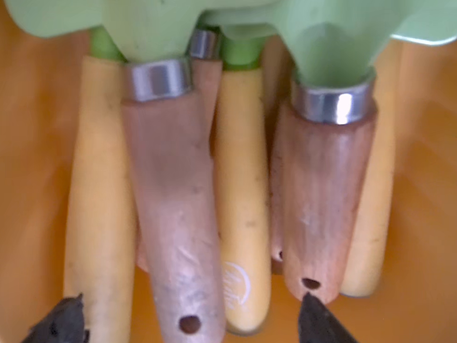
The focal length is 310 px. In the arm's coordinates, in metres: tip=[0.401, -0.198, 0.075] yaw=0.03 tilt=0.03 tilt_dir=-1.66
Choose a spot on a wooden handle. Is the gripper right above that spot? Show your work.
Wooden handle: at (170, 167)
Where the gripper would land: (189, 313)
Gap right in the image ≈ -0.006 m
Gap up in the image ≈ 0.045 m
Image right, in the arm's axes = (cos(yaw), sin(yaw)) = (cos(0.03), sin(0.03)) = (1.000, 0.030)
Image up, in the arm's axes = (-sin(yaw), cos(yaw)) = (-0.030, 1.000)
Move = gap right × image right + gap up × image up = -0.006 × (1.000, 0.030) + 0.045 × (-0.030, 1.000) = (-0.007, 0.045) m
Target = tip + move = (0.401, -0.198) + (-0.007, 0.045) = (0.394, -0.153) m
Distance to move = √((-0.007)² + 0.045²) = 0.046 m
Lined up (within 0.02 m)? 0.046 ≥ 0.02, so no
